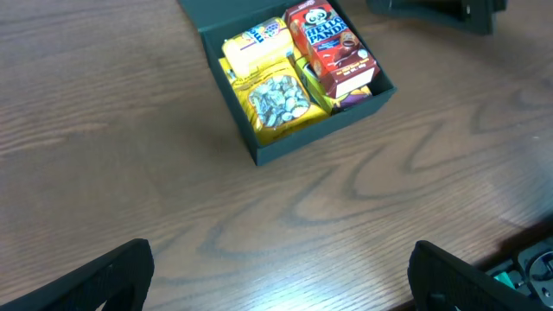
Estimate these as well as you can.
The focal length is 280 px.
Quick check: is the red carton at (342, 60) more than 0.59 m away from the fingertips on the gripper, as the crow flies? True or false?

false

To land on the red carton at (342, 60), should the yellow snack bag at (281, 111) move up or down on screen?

up

